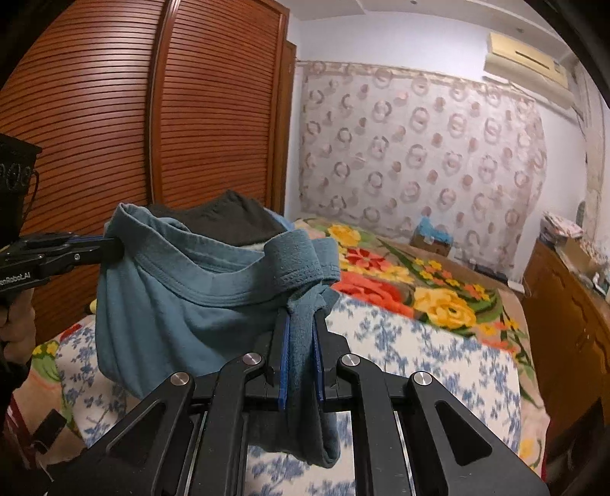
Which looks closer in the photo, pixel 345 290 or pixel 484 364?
pixel 484 364

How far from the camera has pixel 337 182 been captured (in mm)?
2113

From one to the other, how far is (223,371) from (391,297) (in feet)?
3.040

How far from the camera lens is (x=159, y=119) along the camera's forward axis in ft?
2.120

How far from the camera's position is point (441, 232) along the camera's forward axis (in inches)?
67.15

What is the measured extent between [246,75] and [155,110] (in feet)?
1.696

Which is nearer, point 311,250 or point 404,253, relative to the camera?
point 311,250

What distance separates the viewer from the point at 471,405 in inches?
8.14

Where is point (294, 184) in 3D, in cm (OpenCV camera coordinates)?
(-4.5, -70.8, 235.5)

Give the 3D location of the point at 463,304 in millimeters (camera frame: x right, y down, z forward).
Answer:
(737, 230, 844)

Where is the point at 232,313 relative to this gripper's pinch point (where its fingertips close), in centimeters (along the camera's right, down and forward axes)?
(-4.4, 0.2, 1.4)

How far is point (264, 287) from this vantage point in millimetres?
133

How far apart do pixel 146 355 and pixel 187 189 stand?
0.895m

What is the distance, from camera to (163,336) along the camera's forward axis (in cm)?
13.2

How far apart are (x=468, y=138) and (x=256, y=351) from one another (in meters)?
2.085

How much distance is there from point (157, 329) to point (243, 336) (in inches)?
2.42

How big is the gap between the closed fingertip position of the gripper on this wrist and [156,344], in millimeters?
101

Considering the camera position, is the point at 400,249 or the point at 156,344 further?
the point at 400,249

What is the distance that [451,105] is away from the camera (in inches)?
51.40

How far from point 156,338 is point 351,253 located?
1154mm

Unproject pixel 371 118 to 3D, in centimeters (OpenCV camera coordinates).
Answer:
(62.8, -115.8, 171.4)

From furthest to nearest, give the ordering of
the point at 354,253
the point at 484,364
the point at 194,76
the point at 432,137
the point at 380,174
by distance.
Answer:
1. the point at 380,174
2. the point at 432,137
3. the point at 354,253
4. the point at 194,76
5. the point at 484,364

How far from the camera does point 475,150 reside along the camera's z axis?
134.0 cm

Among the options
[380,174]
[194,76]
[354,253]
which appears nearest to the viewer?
[194,76]

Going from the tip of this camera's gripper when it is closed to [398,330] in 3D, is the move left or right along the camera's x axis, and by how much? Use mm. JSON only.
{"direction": "right", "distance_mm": 165}

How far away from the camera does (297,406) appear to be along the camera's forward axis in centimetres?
9.1

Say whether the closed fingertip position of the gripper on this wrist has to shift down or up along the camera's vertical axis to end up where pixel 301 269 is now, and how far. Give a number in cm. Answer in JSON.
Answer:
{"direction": "up", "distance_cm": 2.8}
